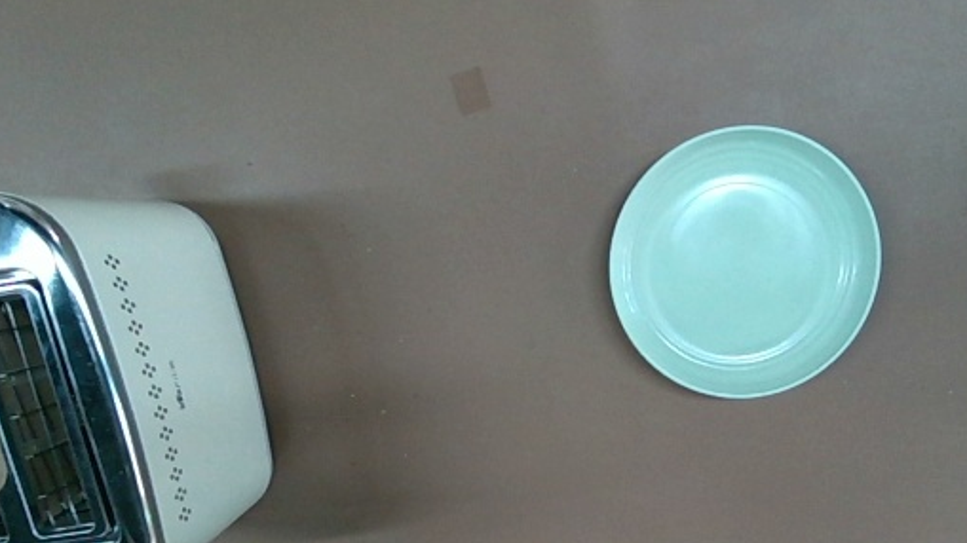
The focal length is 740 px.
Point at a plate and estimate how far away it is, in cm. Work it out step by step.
Position in the image: (745, 238)
Edge pixels: (647, 360), (843, 164)
Size in pixels = √((843 - 647)² + (360 - 164)²) = 277 px
Real size ≈ 19.9 cm
Depth = focal length × real size / size in pixels = 740 × 19.9 / 277 = 53.2 cm
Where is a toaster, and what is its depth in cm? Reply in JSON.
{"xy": [113, 447], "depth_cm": 41.2}
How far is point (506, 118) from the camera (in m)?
0.544
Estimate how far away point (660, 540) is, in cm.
60.7
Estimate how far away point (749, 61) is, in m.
0.533
